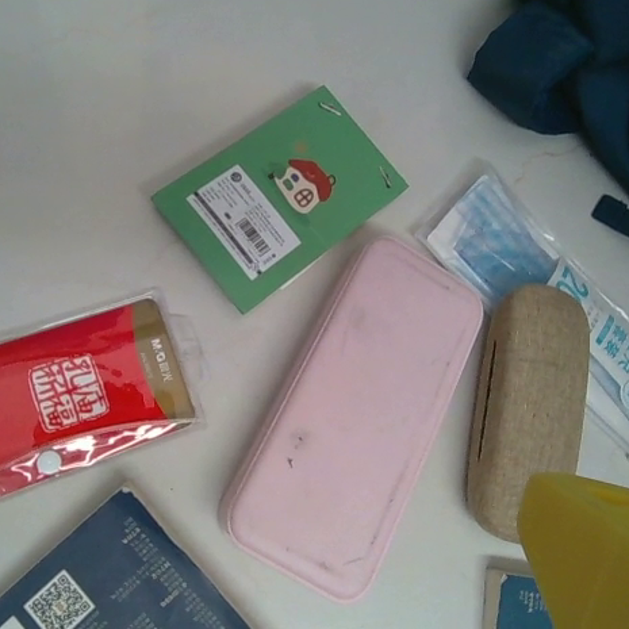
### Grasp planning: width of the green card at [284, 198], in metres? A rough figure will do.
0.09 metres.

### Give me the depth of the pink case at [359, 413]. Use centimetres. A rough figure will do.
30 centimetres.

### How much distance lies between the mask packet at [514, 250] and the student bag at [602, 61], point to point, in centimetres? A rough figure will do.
14 centimetres.

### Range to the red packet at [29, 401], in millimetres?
285 millimetres.

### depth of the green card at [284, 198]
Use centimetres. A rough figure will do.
34 centimetres.

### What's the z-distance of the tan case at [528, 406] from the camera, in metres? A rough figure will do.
0.31 metres.

